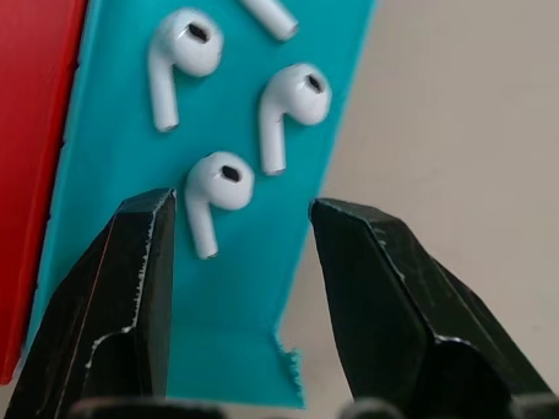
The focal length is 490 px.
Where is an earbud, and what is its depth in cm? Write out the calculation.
Location: (221, 180)
Edges: (191, 230), (238, 157)
Size in pixels = √((238 − 191)² + (230 − 157)²) = 87 px
Real size ≈ 2.4 cm
Distance = focal length × real size / size in pixels = 490 × 2.4 / 87 = 13.5 cm
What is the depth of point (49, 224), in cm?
10.5
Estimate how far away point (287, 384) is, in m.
0.128
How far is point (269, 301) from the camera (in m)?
0.144
